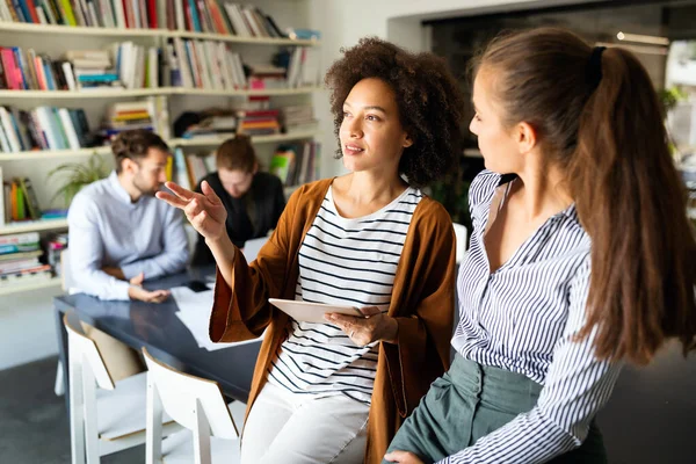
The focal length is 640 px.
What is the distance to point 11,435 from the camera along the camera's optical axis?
296 cm

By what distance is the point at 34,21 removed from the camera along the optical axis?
3.53 meters

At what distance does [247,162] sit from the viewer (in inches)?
132

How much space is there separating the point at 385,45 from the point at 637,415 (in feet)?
3.58

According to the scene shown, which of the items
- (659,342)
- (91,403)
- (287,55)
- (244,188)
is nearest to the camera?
(659,342)

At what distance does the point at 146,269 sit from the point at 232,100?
2.21m

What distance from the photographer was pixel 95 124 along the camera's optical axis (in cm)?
403

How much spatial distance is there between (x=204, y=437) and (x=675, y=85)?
9.94ft

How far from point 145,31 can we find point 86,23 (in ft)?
1.11

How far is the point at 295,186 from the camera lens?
192 inches

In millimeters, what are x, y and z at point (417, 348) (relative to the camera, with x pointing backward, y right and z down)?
(-1486, 160, 271)

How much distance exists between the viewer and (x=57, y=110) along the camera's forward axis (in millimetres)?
3686

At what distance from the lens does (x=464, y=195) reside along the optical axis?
4.51 meters

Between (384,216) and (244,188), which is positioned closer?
(384,216)

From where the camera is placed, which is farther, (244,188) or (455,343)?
(244,188)

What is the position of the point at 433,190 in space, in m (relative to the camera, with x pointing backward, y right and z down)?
(-4.57, 0.61, -0.29)

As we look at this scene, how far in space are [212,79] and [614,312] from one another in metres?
3.81

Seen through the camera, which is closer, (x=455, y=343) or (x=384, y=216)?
(x=455, y=343)

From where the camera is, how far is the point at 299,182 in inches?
194

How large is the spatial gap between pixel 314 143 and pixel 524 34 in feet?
12.9

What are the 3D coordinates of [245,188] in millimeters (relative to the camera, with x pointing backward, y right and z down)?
(-3441, -553, -234)

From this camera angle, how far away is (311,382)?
151 cm

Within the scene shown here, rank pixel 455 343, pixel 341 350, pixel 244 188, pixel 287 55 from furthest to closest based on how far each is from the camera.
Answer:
1. pixel 287 55
2. pixel 244 188
3. pixel 341 350
4. pixel 455 343
